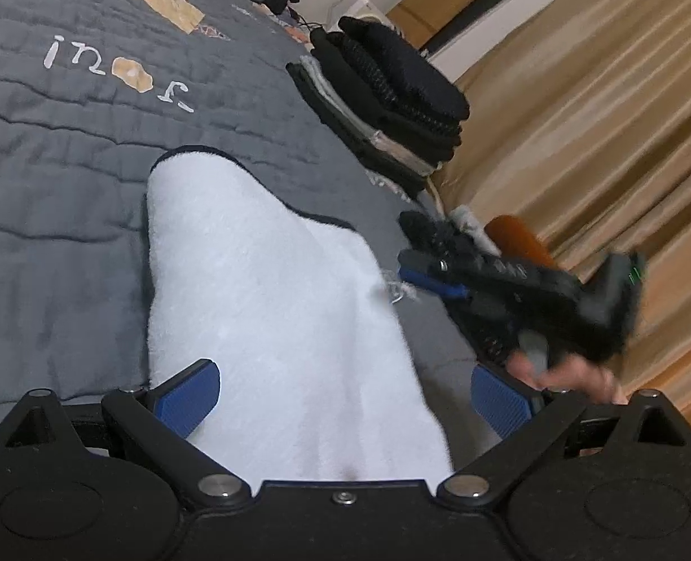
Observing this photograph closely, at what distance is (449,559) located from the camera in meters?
0.046

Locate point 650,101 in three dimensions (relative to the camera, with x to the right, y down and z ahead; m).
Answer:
(1.148, -0.656, 1.165)

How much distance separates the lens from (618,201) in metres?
1.267

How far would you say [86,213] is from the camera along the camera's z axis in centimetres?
24.1

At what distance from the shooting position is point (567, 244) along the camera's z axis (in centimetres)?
138.3

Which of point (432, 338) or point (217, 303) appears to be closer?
point (217, 303)

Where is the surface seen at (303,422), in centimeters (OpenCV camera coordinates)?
(-2.1, 7.1, 20.1)

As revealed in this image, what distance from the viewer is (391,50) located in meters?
0.708

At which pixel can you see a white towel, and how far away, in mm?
(272, 297), 238 mm

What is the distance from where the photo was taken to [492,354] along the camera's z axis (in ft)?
1.916

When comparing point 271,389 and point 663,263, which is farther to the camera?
point 663,263

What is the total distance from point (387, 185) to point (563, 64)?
3.959ft

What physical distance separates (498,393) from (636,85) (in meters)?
1.691

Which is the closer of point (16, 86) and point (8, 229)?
point (8, 229)

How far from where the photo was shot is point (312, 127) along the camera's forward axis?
69.6cm

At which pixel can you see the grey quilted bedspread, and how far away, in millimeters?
(11, 160), 207 millimeters

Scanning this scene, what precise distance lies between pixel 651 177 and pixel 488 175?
2.135ft

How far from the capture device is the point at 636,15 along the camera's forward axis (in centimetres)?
116.2

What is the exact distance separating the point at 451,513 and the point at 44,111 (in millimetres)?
364
